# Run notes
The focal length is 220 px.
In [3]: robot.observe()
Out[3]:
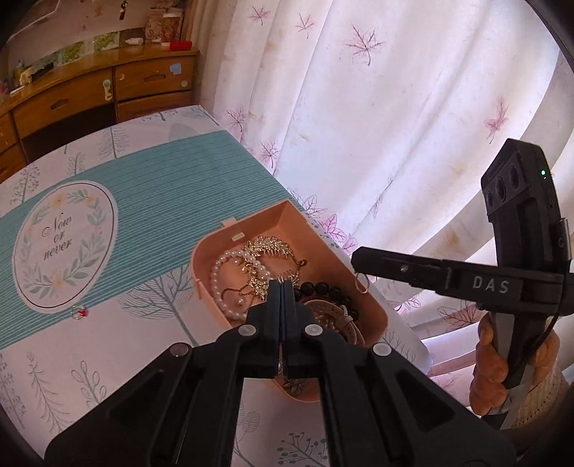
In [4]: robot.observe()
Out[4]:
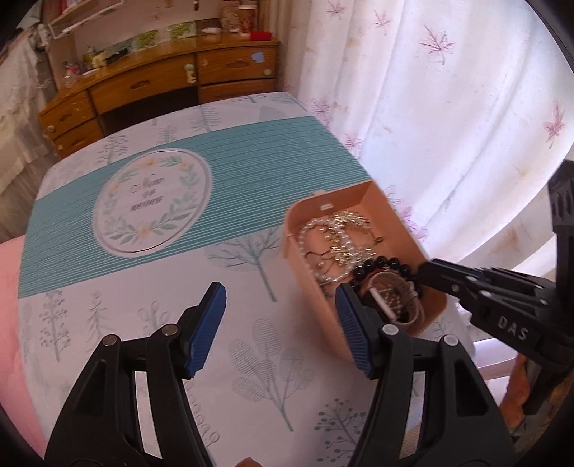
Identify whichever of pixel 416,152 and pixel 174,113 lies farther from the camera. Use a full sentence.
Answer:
Between pixel 416,152 and pixel 174,113, the one lying at greater depth is pixel 174,113.
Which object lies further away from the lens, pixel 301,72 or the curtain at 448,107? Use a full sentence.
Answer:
Ranking pixel 301,72 and the curtain at 448,107 by depth, the farther comes out as pixel 301,72.
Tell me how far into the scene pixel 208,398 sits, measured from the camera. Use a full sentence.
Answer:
In this image, the depth of pixel 208,398 is roughly 15.5 cm.
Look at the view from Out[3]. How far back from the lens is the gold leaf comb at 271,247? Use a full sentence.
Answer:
Seen from the camera, the gold leaf comb at 271,247 lies at a depth of 24.6 cm.
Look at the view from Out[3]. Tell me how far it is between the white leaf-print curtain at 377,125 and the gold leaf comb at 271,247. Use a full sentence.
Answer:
The distance from the white leaf-print curtain at 377,125 to the gold leaf comb at 271,247 is 25.6 cm.
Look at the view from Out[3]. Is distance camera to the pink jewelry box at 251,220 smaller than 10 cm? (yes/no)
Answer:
No
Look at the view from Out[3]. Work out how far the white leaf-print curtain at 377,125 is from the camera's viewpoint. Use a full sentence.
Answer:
The depth of the white leaf-print curtain at 377,125 is 30.6 cm.
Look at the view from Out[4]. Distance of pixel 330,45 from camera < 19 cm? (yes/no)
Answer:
No
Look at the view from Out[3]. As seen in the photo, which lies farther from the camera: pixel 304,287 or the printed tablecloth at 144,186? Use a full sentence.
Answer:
Between the printed tablecloth at 144,186 and pixel 304,287, the one that lies farther from the camera is the printed tablecloth at 144,186.
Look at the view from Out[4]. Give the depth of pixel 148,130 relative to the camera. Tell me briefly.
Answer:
The distance from the camera to pixel 148,130 is 37.2 cm.
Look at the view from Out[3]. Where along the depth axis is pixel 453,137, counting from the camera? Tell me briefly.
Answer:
The z-distance from the camera to pixel 453,137 is 20.0 cm.
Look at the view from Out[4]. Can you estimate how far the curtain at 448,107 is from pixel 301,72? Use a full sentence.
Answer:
Taking depth into account, pixel 301,72 and the curtain at 448,107 are 52.0 cm apart.
